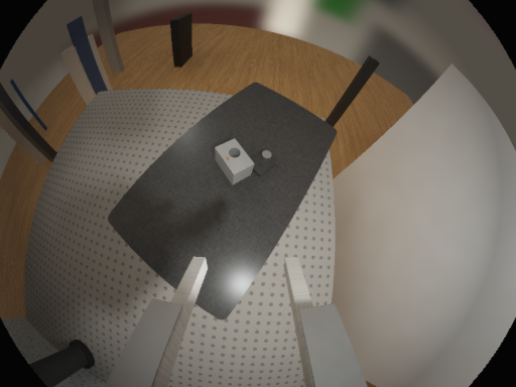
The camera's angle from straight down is 24°.
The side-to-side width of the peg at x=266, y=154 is 2.5 centimeters.
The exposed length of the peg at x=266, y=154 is 1.7 centimeters.
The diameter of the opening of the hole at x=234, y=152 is 2.8 centimeters.
